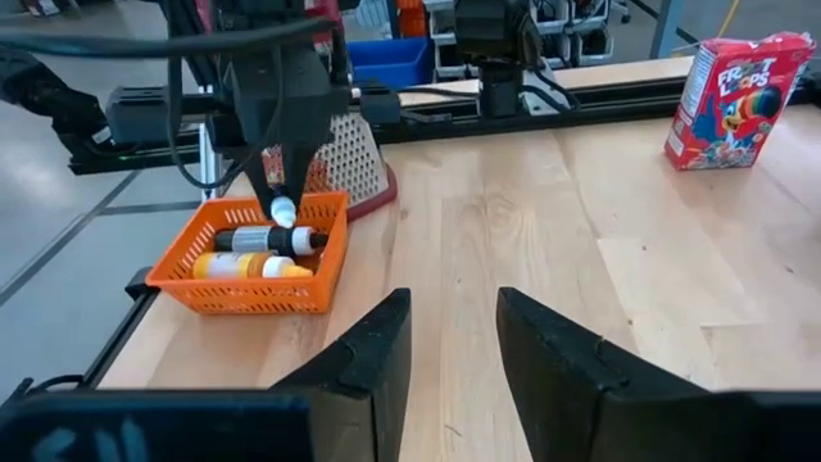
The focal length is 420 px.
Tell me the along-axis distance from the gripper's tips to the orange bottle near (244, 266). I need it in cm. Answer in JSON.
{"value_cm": 22.2}
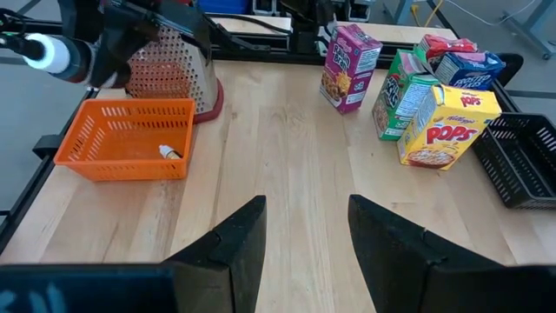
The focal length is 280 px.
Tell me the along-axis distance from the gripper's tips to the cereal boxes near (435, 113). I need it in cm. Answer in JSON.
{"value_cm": 24.1}
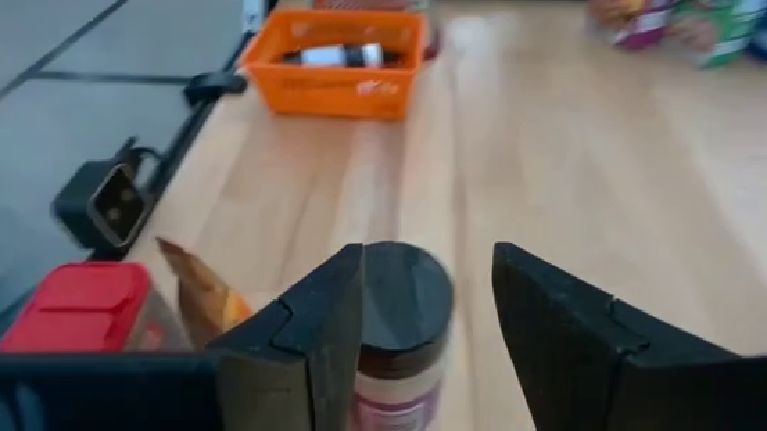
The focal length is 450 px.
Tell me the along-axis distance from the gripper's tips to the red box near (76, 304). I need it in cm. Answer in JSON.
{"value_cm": 6.1}
